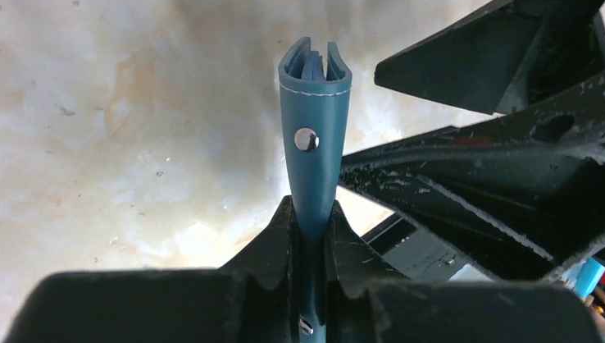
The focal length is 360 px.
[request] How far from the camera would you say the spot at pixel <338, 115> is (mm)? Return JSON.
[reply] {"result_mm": 95}
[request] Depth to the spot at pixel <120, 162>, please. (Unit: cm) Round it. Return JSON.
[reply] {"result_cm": 16}
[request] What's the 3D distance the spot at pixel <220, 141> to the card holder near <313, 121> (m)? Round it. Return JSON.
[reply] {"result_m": 0.10}
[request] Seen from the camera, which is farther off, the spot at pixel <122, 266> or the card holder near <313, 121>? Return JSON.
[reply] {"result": "spot at pixel <122, 266>"}
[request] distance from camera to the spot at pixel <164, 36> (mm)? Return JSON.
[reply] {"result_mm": 144}
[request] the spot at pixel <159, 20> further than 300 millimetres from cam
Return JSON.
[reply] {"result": false}
